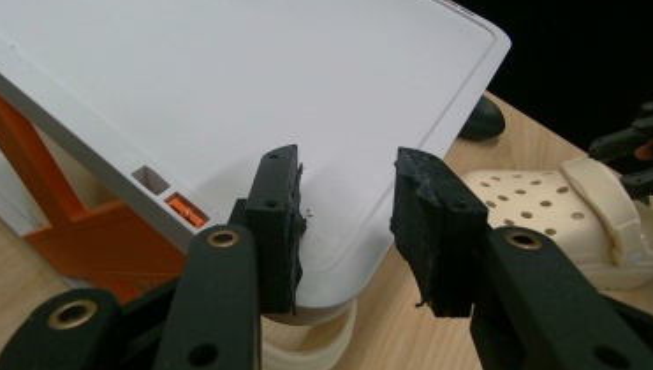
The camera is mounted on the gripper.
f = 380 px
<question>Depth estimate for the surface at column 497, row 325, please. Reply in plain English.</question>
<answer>The z-distance from the camera to the surface at column 497, row 325 is 7.2 cm.</answer>
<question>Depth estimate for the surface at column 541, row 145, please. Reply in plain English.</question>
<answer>The z-distance from the camera to the surface at column 541, row 145 is 51.8 cm.</answer>
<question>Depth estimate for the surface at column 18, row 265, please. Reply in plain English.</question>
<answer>The z-distance from the camera to the surface at column 18, row 265 is 23.1 cm.</answer>
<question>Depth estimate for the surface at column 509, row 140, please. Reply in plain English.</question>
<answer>The z-distance from the camera to the surface at column 509, row 140 is 50.2 cm.</answer>
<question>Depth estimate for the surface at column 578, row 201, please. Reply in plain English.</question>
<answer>The z-distance from the camera to the surface at column 578, row 201 is 31.4 cm.</answer>
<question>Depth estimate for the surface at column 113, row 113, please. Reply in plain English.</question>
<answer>The z-distance from the camera to the surface at column 113, row 113 is 11.4 cm.</answer>
